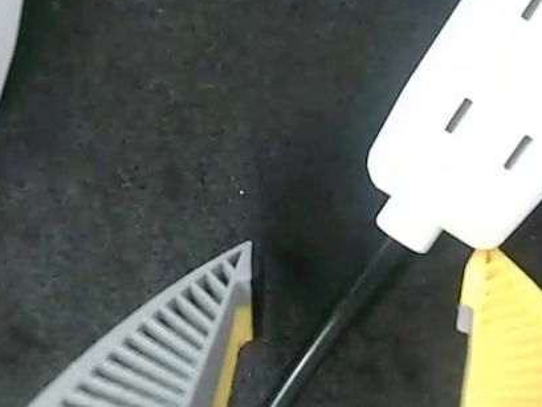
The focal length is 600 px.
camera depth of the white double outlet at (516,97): 100 millimeters
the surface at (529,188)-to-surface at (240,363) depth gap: 34 millimeters
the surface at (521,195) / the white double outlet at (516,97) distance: 17 millimeters
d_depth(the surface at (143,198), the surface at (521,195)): 27 millimeters
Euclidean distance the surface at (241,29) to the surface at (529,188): 63 millimeters
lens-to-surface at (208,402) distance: 97 millimeters
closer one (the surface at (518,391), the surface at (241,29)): the surface at (518,391)
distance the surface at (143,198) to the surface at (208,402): 50 millimeters
